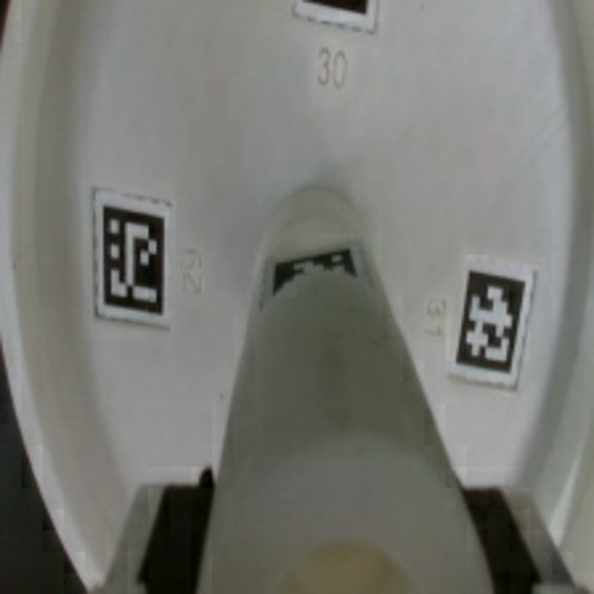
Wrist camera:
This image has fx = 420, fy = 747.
distance from camera to the point at [94, 232]? Report lengths in m. Answer in JSON.
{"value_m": 0.144}

Guess how far the point at [189, 396] is from the lens. Report lengths in m. Answer in JSON.
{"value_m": 0.155}

distance the point at [478, 213] and the point at [94, 232]
Report lengths in m. Answer in JSON.
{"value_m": 0.131}

